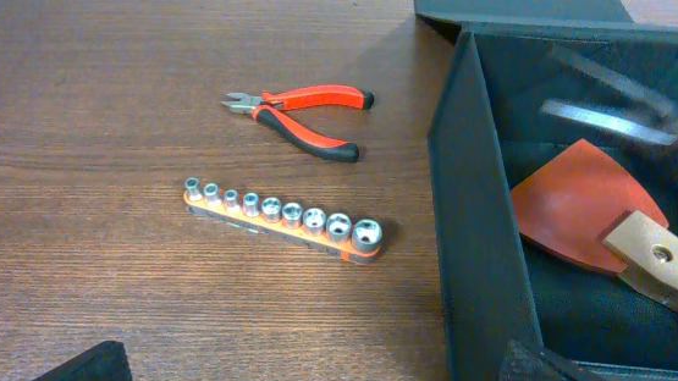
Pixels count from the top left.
[request] In the picture, is moving to the wooden handle at (666,272) from the centre a move away from or towards the left edge?
[reply] away from
[request] If the orange-and-black handle at (330,148) were stacked directly on top of the wooden handle at (666,272), which way would the orange-and-black handle at (330,148) have to shift sideways in the image: left or right?
[reply] right
